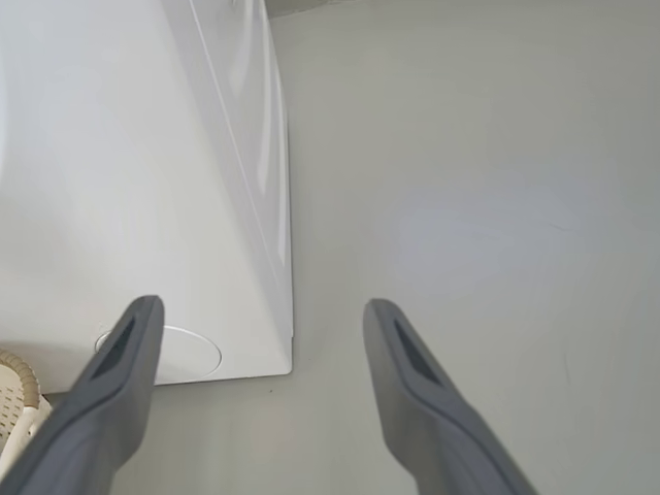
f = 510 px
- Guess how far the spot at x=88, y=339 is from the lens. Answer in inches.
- approx. 14.9 inches
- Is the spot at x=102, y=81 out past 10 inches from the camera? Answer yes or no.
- no
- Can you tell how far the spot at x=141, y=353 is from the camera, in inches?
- approx. 3.2 inches
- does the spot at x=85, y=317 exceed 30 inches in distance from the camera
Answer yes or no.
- no
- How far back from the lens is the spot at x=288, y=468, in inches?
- approx. 16.3 inches
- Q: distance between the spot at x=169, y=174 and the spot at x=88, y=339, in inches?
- approx. 7.9 inches
